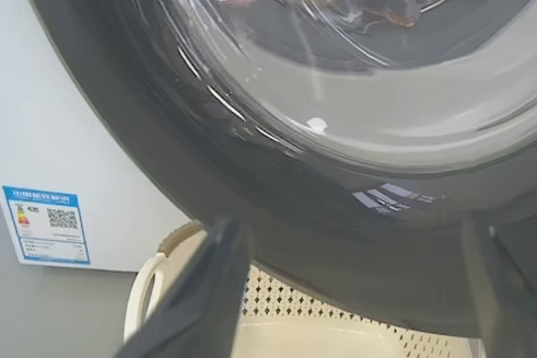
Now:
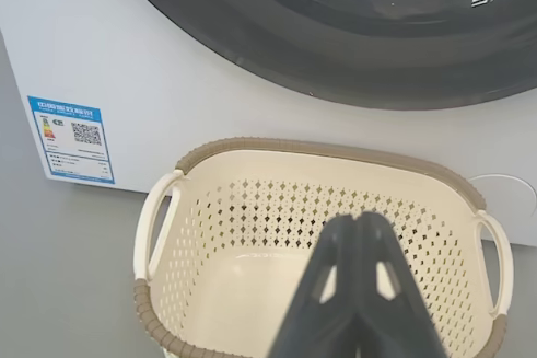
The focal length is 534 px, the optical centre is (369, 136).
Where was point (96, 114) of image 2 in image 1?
[73, 200]
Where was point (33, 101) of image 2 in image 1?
[8, 190]
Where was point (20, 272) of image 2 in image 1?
out of view
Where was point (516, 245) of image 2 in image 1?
hidden
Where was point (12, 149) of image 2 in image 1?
out of view
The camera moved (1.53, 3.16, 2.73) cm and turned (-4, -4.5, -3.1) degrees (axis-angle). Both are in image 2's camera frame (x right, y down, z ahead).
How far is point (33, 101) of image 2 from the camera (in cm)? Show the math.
Match in image 1: (8, 190)
Lens distortion: small
With the camera's turn undone = (8, 190) rotated by (4, 4.5, 3.1) degrees = (66, 133)
Parallax in x = 66 - 33 = 33 px
Pixels from centre = 66 - 369 = -303 px
Depth = (focal length · move right - pixels from centre · move ahead) / parallax = (534 · 1.53 - (-303) · 2.73) / 33 = (817.02 - (-827.19)) / 33 = 1644.21 / 33 = 49.8 cm
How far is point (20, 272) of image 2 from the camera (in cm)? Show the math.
Match in image 1: out of view, so can't triangulate
Depth by eye ≈ 50.3 cm
